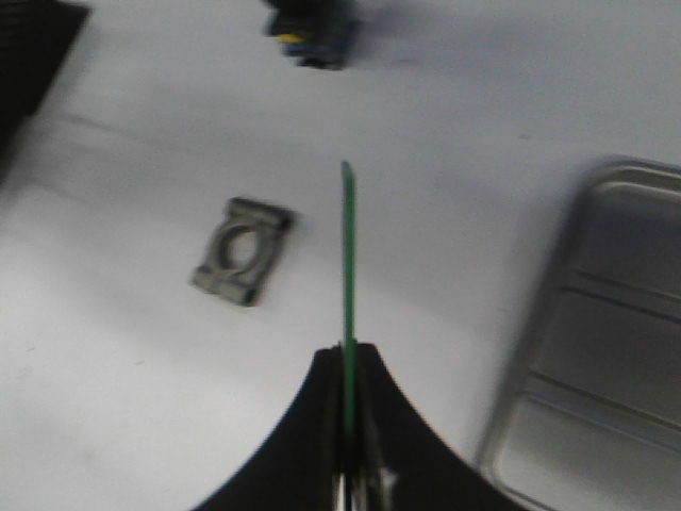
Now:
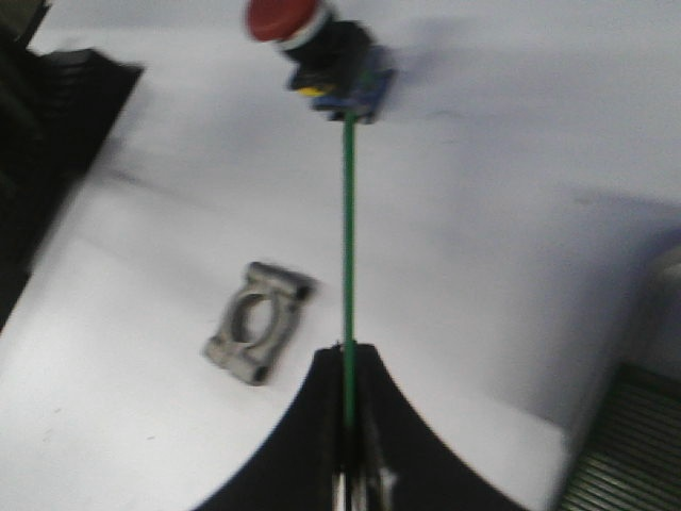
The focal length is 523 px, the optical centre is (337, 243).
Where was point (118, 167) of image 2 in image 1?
[74, 111]
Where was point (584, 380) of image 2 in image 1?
[527, 279]
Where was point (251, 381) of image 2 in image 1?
[242, 302]
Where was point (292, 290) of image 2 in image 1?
[275, 221]
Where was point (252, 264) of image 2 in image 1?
[233, 200]
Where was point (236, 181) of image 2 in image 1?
[207, 124]
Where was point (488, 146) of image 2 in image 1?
[447, 91]
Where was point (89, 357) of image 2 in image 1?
[66, 295]
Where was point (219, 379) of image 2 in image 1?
[207, 304]
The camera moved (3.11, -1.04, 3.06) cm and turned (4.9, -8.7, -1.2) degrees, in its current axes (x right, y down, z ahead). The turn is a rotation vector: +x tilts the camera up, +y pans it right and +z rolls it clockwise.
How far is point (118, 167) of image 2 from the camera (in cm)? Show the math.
Same point in image 1: (74, 111)
Lens distortion: small
Corrected for the turn = (74, 111) rotated by (-4.9, 8.7, 1.2) degrees = (173, 160)
Disparity in x = 173 - 118 = 55 px
Pixels from centre = 173 - 337 = -164 px
Depth = (focal length · move right - pixels from centre · move ahead) / disparity = (523 · 3.11 - (-164) · 3.06) / 55 = (1626.53 - (-501.84)) / 55 = 2128.37 / 55 = 38.7 cm
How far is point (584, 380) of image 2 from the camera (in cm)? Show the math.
Same point in image 1: (527, 279)
Lens distortion: small
Corrected for the turn = (527, 279) rotated by (-4.9, 8.7, 1.2) degrees = (624, 334)
Disparity in y = 334 - 380 = -46 px
Pixels from centre = 334 - 243 = 91 px
Depth = (focal length · move down - pixels from centre · move ahead) / disparity = (523 · (-1.04) - 91 · 3.06) / (-46) = (-543.92 - 278.46) / (-46) = -822.38 / (-46) = 17.9 cm
